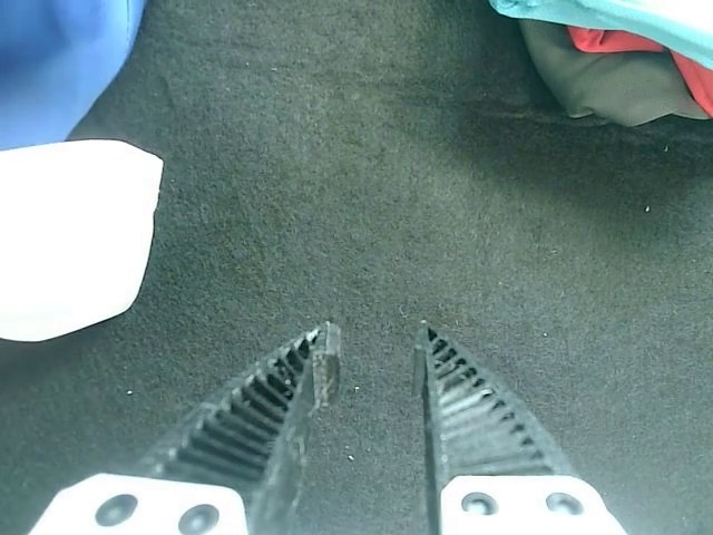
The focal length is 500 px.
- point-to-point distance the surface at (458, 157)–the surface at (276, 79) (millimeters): 83
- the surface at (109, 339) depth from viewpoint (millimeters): 187
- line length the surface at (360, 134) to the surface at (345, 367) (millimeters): 96
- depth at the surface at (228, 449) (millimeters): 90
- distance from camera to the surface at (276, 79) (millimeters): 209
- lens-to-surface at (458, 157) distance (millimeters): 217
